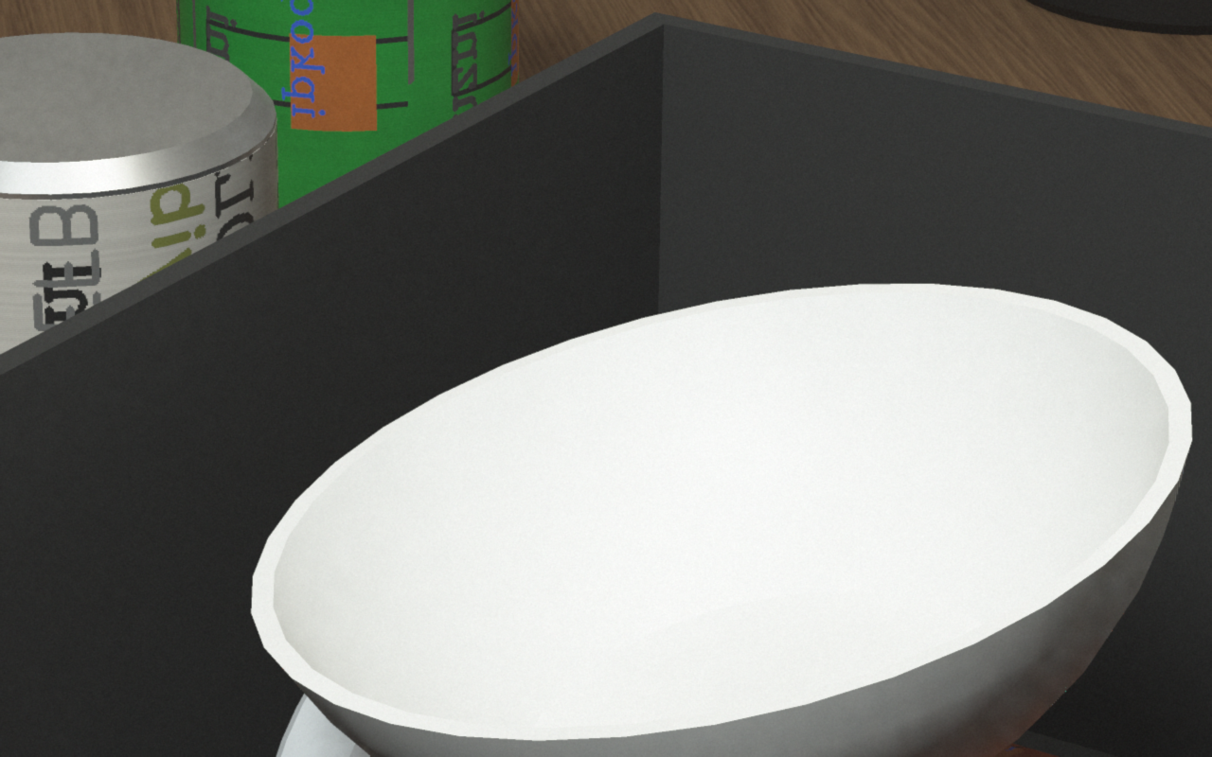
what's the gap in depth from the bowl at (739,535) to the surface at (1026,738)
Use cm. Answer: 11.9 cm
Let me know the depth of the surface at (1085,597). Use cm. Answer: 51.7 cm
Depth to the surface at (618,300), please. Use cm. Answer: 73.0 cm
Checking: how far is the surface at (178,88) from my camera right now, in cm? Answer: 71.8 cm
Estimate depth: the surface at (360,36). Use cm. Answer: 88.1 cm
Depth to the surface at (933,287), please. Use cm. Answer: 60.6 cm
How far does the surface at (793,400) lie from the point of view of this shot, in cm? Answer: 61.4 cm
